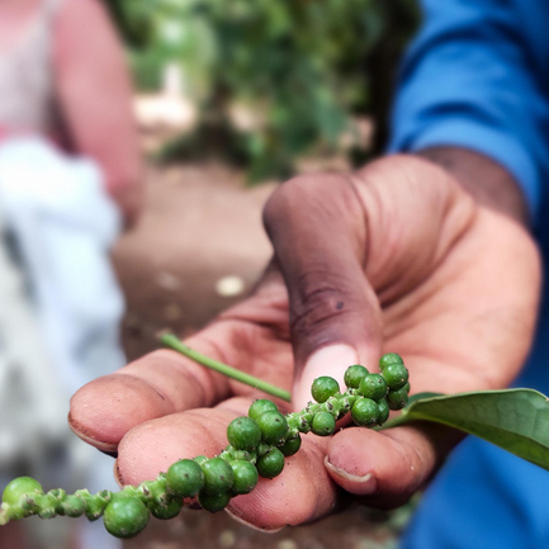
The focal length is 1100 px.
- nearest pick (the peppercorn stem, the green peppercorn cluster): The green peppercorn cluster
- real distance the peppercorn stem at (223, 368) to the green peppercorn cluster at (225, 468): 6 cm
